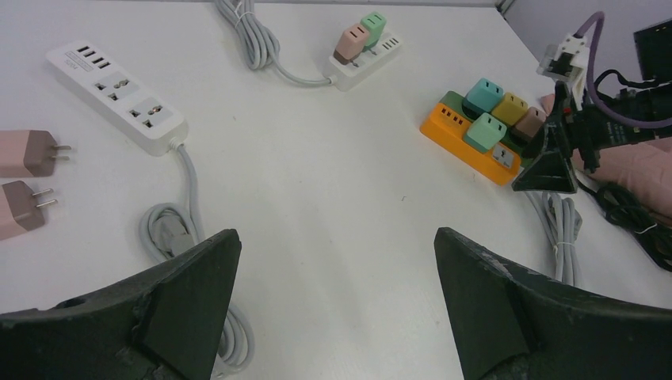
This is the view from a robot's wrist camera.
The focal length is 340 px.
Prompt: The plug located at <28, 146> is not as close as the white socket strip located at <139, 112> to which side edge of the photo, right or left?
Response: Right

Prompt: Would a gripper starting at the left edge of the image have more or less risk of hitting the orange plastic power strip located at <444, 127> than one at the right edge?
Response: Less

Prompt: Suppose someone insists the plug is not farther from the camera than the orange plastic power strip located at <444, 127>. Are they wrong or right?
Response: Right

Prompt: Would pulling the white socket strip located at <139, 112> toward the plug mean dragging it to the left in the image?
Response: Yes

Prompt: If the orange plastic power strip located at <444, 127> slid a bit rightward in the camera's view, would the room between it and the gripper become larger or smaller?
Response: Larger

